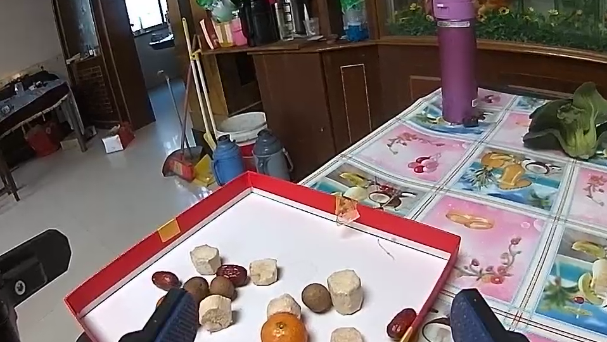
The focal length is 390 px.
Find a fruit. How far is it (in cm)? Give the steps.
Position in the image: (284, 335)
Opposite edges: (260, 335), (307, 335)
Apparent size = 307 - 260 = 47 px
True size ≈ 3.3 cm
Depth = focal length × true size / apparent size = 390 × 3.3 / 47 = 27.4 cm
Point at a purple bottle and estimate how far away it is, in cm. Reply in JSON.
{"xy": [453, 6], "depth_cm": 52.0}
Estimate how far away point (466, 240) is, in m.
0.363
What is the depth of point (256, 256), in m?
0.367
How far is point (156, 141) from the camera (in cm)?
303.3
